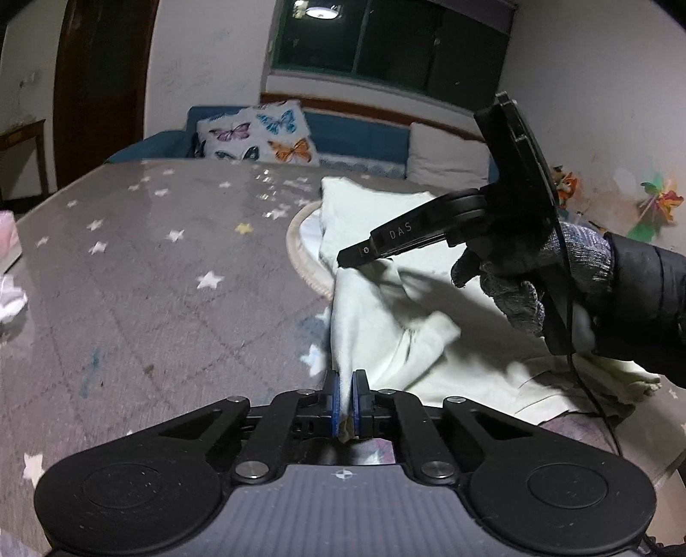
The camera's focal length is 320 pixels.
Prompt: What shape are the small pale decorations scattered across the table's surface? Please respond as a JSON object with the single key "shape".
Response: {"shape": "star"}

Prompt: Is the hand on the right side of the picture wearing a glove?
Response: Yes, it is.

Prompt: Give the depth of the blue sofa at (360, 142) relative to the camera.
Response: 180.8 cm.

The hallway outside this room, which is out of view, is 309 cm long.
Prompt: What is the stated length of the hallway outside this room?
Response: The stated length of the hallway is 309 cm.

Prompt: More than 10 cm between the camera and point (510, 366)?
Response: Yes.

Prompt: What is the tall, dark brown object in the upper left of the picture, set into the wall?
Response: A door.

